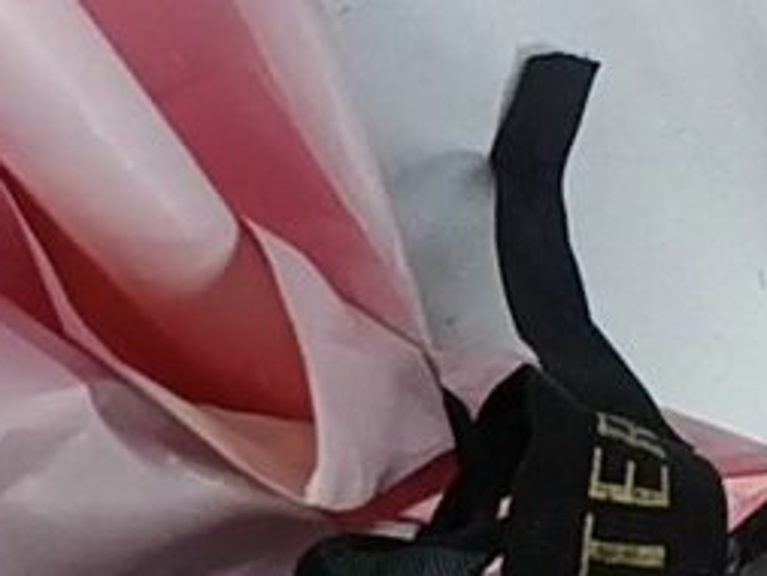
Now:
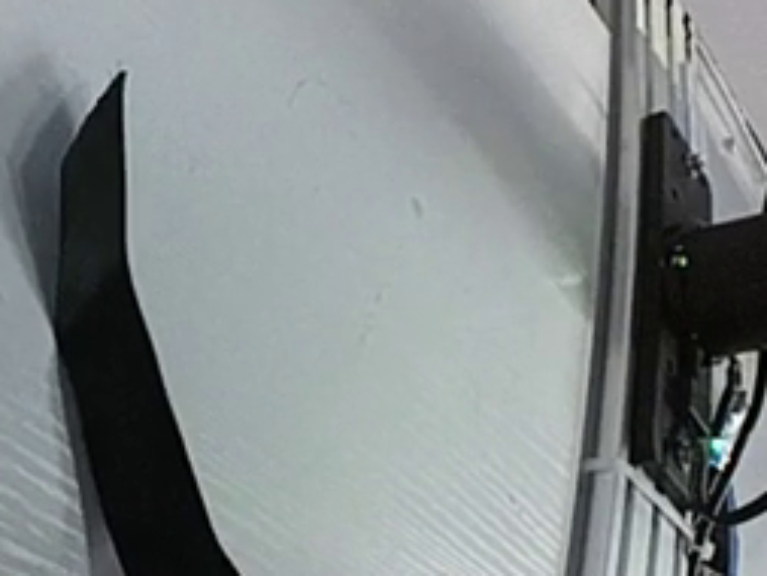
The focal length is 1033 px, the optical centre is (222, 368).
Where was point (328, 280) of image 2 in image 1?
[680, 299]
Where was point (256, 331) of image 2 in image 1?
[612, 309]
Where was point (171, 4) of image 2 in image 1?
[585, 20]
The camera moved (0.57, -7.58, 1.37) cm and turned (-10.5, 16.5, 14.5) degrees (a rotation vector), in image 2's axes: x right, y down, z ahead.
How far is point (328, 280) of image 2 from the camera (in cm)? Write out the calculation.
Same point in image 1: (680, 299)
Lens distortion: too large to triangulate
Depth by eye ≈ 29.9 cm
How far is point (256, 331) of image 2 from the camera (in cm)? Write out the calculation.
Same point in image 1: (612, 309)
Lens distortion: too large to triangulate
Depth by eye ≈ 27.2 cm
